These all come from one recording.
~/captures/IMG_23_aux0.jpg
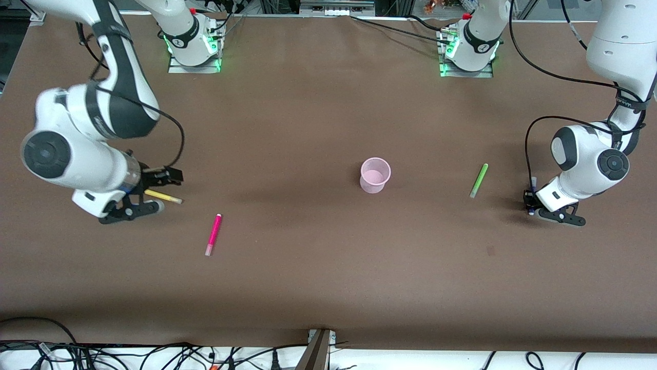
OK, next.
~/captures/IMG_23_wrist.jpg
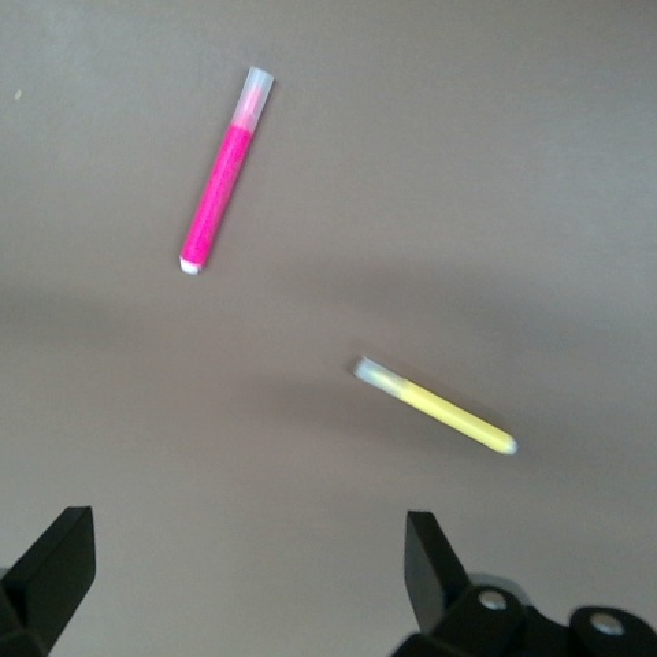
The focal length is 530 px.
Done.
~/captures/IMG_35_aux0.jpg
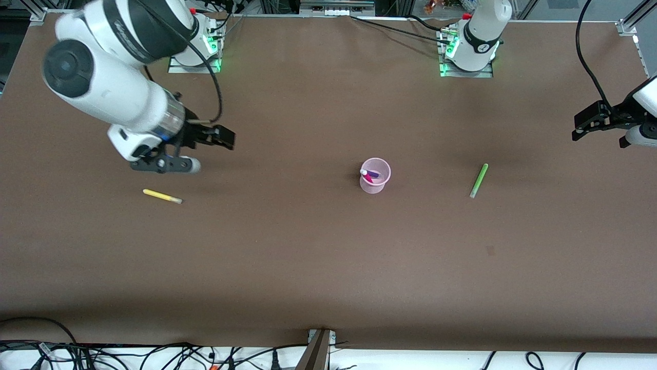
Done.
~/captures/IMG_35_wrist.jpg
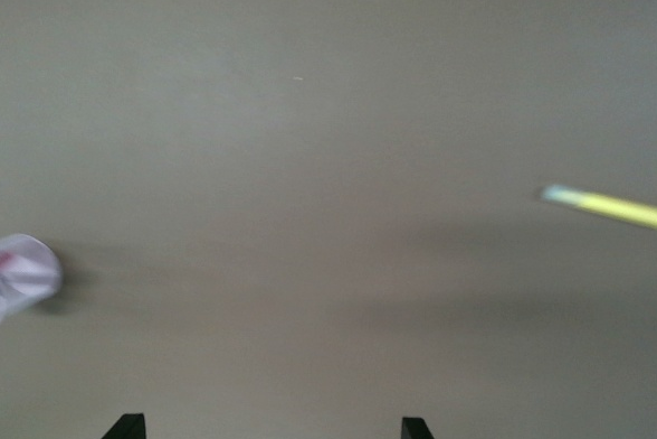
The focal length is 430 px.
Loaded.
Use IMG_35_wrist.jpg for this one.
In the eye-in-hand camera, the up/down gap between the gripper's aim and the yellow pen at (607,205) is 9.2 cm up.
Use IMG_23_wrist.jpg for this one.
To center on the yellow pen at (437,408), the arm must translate right.
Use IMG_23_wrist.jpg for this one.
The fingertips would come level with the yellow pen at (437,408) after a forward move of 22.2 cm.
